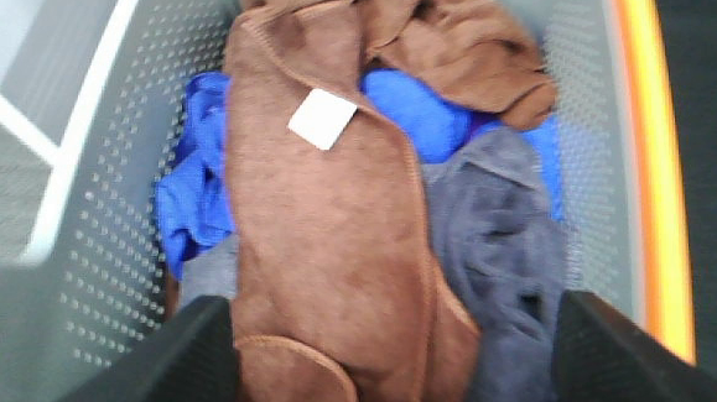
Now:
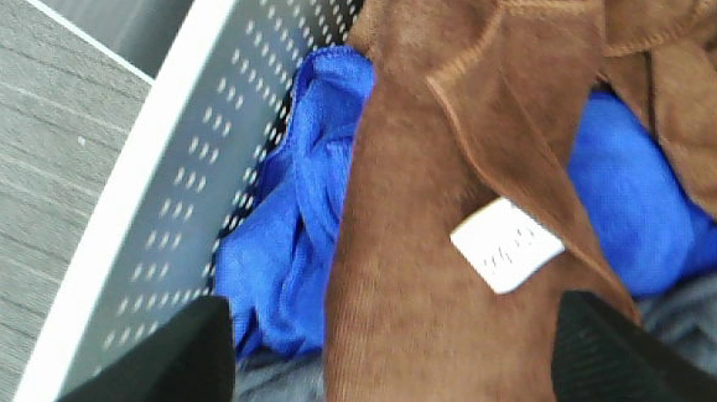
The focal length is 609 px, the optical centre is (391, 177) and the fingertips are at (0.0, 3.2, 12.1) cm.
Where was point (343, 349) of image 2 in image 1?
[239, 190]
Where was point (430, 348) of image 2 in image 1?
[292, 184]
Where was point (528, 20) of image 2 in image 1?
[309, 19]
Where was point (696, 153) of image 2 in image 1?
[435, 71]
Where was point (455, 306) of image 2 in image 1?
[302, 162]
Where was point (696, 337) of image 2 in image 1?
[468, 167]
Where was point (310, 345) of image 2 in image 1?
[228, 234]
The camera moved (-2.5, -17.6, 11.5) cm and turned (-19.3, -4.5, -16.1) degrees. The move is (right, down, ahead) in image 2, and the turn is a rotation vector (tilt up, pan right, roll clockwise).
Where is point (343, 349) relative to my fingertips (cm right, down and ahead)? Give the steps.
In image 1: (239, 190)
Lens distortion: small
Without the rotation = (239, 190) rotated by (19.3, 4.5, 16.1) degrees = (313, -57)
Shift in y = -57 − 349 = -406 px
Pixels from centre = -57 − 177 = -234 px
Depth = (focal length × move down − pixels from centre × move ahead) ÷ shift = (609 × (-17.6) − (-234) × 11.5) ÷ (-406) = (-10718.4 − (-2691)) ÷ (-406) = -8027.4 ÷ (-406) = 19.8 cm
Right of the camera = (x − centre x) × depth ÷ focal length = (343 − 391) × 19.8 ÷ 609 = -1.6 cm
Down from the camera = (y − centre y) × depth ÷ focal length = (349 − 177) × 19.8 ÷ 609 = 5.6 cm
From the fingertips = (right, down, depth) − fingertips = (-1.6, 5.6, 19.8) − (0.0, 3.2, 12.1) = (-1.6, 2.4, 7.7) cm
Between the fingers? no
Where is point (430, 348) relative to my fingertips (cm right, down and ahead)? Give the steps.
In image 1: (292, 184)
Lens distortion: small
Without the rotation = (292, 184) rotated by (19.3, 4.5, 16.1) degrees = (368, -48)
Shift in y = -48 − 348 = -396 px
Pixels from centre = -48 − 177 = -225 px
Depth = (focal length × move down − pixels from centre × move ahead) ÷ shift = (609 × (-17.6) − (-225) × 11.5) ÷ (-396) = (-10718.4 − (-2587.5)) ÷ (-396) = -8130.9 ÷ (-396) = 20.5 cm
Right of the camera = (x − centre x) × depth ÷ focal length = (430 − 391) × 20.5 ÷ 609 = 1.3 cm
Down from the camera = (y − centre y) × depth ÷ focal length = (348 − 177) × 20.5 ÷ 609 = 5.8 cm
From the fingertips = (right, down, depth) − fingertips = (1.3, 5.8, 20.5) − (0.0, 3.2, 12.1) = (1.3, 2.6, 8.4) cm
Between the fingers? no
